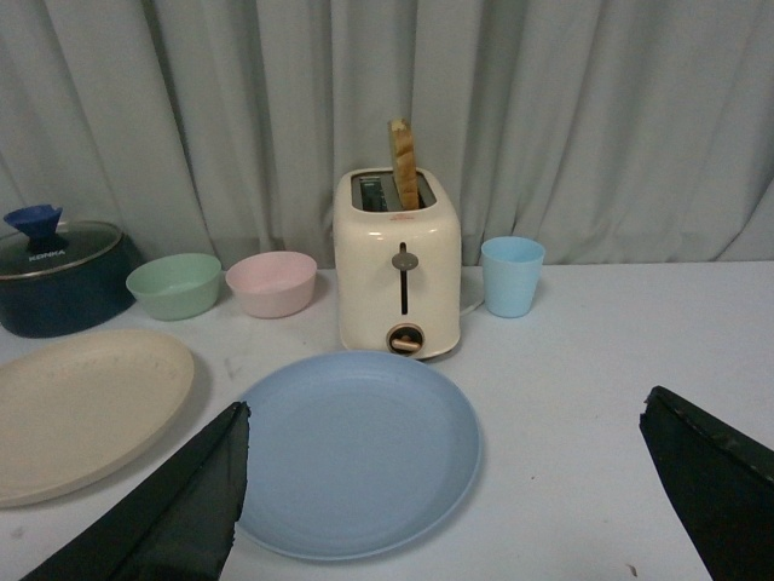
**Question:** Please say whether the blue plate near column 364, row 456 lies to the right of the robot's hand. Write 1 for yes and 0 for no.
**Answer:** 0

**Question:** Would the gripper still be short of the blue plate near column 364, row 456 after advancing 40 cm in the direction it points? Write 1 for yes and 0 for no.
**Answer:** 0

**Question:** Along the gripper's forward direction, how far do the fingertips have left to the cream toaster near column 399, row 257, in centimeters? Use a full sentence.
**Answer:** Ignoring sideways offset, the cream toaster near column 399, row 257 is ahead of the fingertips along the gripper's pointing direction by 32.8 cm.

